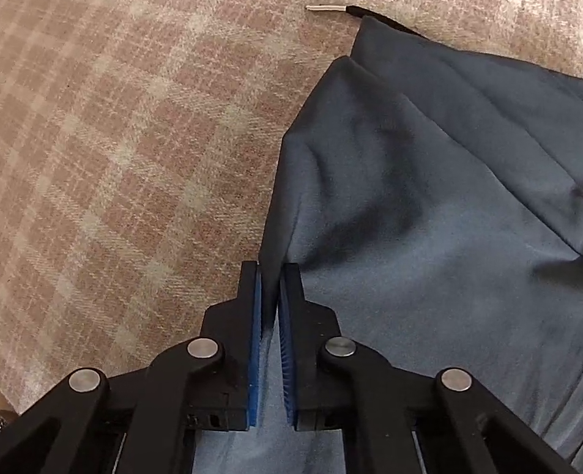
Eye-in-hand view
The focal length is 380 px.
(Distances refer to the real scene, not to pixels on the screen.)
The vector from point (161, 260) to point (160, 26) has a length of 5.7 inches.
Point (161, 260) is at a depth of 7.4 inches.
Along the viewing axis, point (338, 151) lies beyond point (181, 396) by 3.1 inches.
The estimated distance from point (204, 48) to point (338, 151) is 4.4 inches.
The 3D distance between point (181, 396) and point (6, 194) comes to 9.8 inches.
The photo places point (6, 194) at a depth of 8.5 inches.
